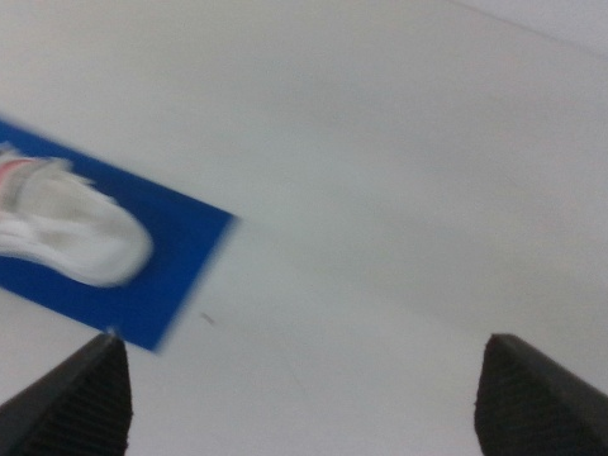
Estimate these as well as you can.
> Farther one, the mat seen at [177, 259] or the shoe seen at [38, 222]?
mat
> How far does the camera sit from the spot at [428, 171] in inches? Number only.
16.3
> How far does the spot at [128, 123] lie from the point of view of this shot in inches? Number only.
15.7
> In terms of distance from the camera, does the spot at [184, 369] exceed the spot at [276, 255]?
No.
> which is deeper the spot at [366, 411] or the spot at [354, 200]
spot at [354, 200]
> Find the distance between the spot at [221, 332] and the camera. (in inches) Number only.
12.8
